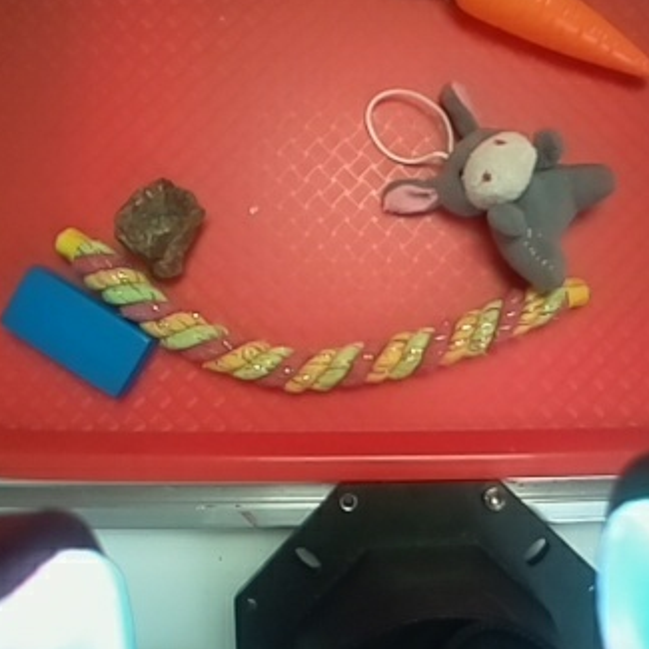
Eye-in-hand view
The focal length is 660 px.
Q1. From the camera's view, is it untrue that the orange toy carrot is not to the right of the blue block at (76, 332)?
A1. yes

Q2. Suppose a bug flipped the camera feed horizontally. Would the blue block at (76, 332) then show up to the left or right of the grey plush mouse?
A2. right

Q3. Would tapping the grey plush mouse from the right move it closer to the middle of the image?
A3. yes

Q4. If the image were wrongly displayed as its mirror image, which way would one look from the orange toy carrot to find the rock, right or left?
A4. right

Q5. Suppose the rock gets bumped rightward in the photo. Does that move it toward the centre?
A5. yes

Q6. Viewing this photo on a small screen that starts at the top and scrolls down, which of the orange toy carrot or the blue block at (76, 332) comes into view last?
A6. the blue block

